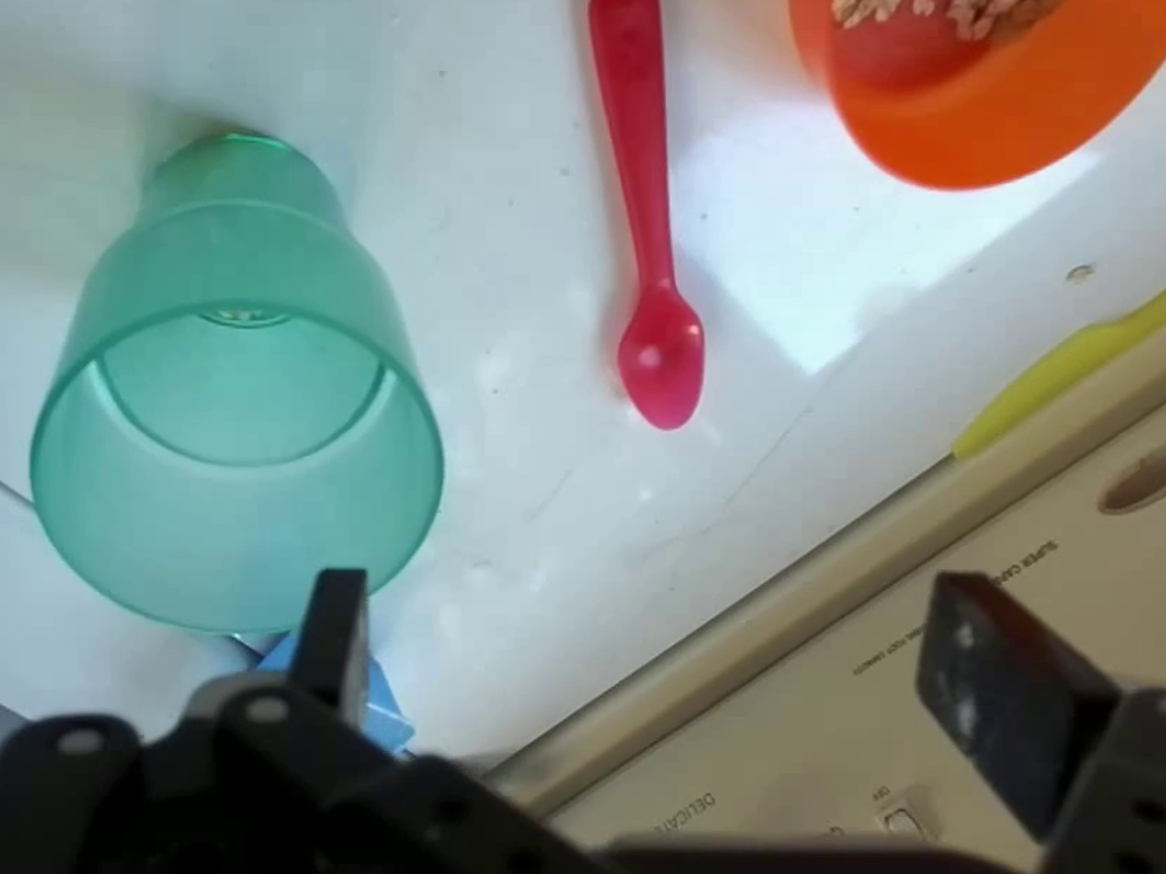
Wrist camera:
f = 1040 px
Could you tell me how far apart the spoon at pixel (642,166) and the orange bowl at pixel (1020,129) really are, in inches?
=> Estimated: 4.6 in.
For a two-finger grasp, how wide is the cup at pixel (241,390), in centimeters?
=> Roughly 8.6 cm.
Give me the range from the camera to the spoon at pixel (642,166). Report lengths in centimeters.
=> Maybe 33.3 cm.
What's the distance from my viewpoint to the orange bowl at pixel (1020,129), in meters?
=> The depth is 0.325 m.
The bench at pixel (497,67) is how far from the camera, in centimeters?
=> About 31.7 cm.
